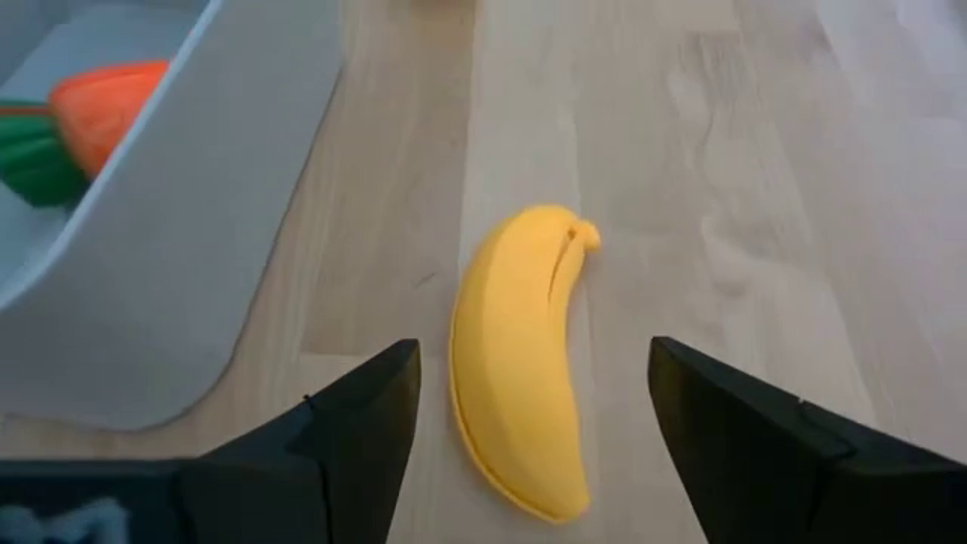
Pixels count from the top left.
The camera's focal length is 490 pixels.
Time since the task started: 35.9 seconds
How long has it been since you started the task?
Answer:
It has been 35.9 seconds since I started the task.
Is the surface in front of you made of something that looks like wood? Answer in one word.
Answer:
Yes
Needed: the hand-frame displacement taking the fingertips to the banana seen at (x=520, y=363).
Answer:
Shift 0.2 cm to the left, 1.0 cm down and 1.4 cm forward.
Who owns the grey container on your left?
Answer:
I can't tell from the photo who owns the grey container.
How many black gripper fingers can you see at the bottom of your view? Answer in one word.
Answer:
Two
